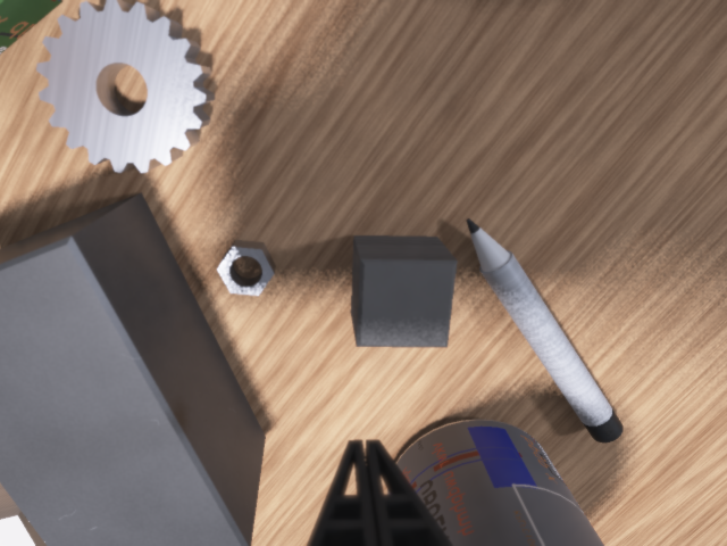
quick q: the nut @ (245, 282) farther from cam than the gear @ (95, 74)? Yes
Is the marker @ (545, 336) more remote from the camera than the block @ (401, 291)? Yes
What depth does the camera see point (164, 347) at? About 14.1 centimetres
If I'm looking through this camera, how far away is point (360, 216)? About 17.5 centimetres
